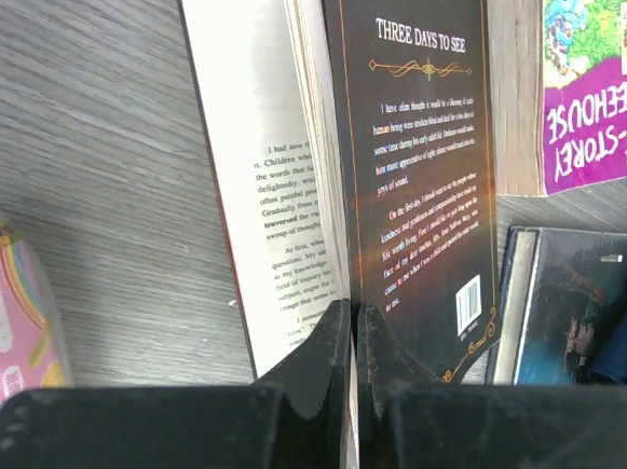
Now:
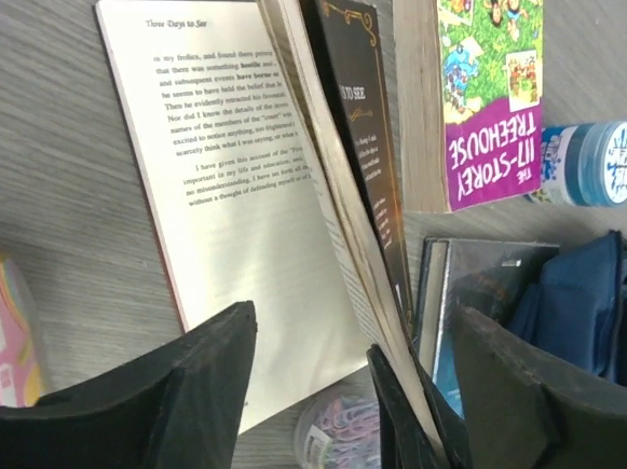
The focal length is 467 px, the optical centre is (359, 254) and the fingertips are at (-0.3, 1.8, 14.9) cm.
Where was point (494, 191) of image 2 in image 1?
[597, 171]
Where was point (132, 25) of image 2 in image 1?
out of view
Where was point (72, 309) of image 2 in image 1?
[104, 299]
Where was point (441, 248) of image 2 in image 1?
[530, 238]
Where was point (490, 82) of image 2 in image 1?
[600, 37]
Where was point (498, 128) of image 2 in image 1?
[605, 95]
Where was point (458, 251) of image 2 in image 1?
[549, 242]
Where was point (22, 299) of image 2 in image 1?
[36, 288]
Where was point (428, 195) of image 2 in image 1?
[519, 174]
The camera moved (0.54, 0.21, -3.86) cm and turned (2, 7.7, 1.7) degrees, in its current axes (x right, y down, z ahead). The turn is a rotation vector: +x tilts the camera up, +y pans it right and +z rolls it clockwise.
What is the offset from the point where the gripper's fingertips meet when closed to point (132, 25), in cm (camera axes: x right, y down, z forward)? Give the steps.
In image 1: out of view, so can't triangulate
Depth by eye ≈ 19.4 cm
Right of the camera ≈ -9.6 cm
Down from the camera ≈ -9.6 cm
Offset = (right, down, depth) - fingertips = (-9.6, -9.6, 19.4) - (-0.3, 1.8, 14.9) = (-9.3, -11.4, 4.5) cm
Between the fingers? no
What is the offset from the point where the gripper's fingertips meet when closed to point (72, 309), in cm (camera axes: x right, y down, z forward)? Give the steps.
In image 1: (104, 299)
Lens distortion: small
Without the rotation = (104, 299) rotated by (-2, -7.7, -1.7) degrees = (16, 330)
Parallax in x = 16 - 72 = -56 px
Pixels from centre = 16 - 359 = -343 px
Depth = (focal length × move right - pixels from centre × move ahead) / parallax = (467 × 0.54 - (-343) × (-3.86)) / (-56) = (252.18 - 1323.98) / (-56) = -1071.8 / (-56) = 19.1 cm
Right of the camera = (x - centre x) × depth / focal length = (72 - 359) × 19.1 / 467 = -11.7 cm
Down from the camera = (y - centre y) × depth / focal length = (309 - 254) × 19.1 / 467 = 2.2 cm
Offset = (right, down, depth) - fingertips = (-11.7, 2.2, 19.1) - (-0.3, 1.8, 14.9) = (-11.4, 0.4, 4.2) cm
Between the fingers? no
